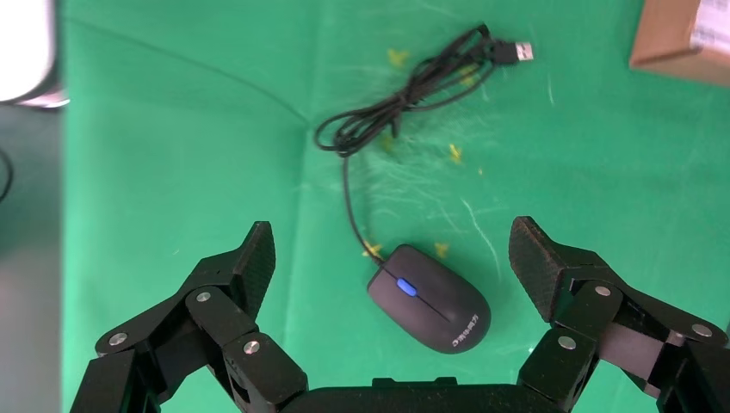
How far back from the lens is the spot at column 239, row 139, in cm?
25.5 cm
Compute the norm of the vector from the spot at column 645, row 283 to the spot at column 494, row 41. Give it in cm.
26.7 cm
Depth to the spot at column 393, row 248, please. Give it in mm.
293 mm
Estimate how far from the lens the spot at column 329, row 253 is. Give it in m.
0.284 m
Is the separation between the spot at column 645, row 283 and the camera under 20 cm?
no
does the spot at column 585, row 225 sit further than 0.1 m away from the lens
yes
